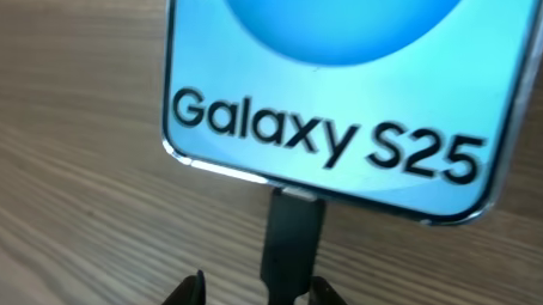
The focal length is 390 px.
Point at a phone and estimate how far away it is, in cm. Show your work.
Pixel: (357, 47)
Endpoints: (165, 80), (532, 80)
Apparent size = 532 − 165 = 367 px
True size ≈ 7.1 cm
Distance from the camera = focal length × true size / apparent size = 390 × 7.1 / 367 = 7.5 cm
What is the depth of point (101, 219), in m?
0.32
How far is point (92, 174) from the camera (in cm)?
33.0
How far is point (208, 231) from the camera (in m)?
0.28
